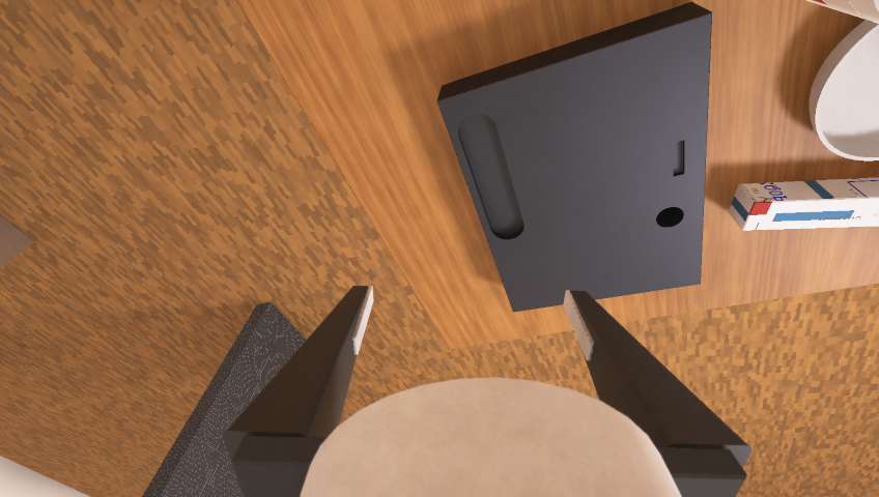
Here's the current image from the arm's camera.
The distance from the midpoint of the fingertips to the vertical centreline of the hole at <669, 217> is 17.0 cm.
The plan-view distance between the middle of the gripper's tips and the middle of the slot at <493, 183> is 6.2 cm.
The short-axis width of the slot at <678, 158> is 0.7 cm.
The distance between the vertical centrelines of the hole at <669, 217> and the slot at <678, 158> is 5.0 cm.
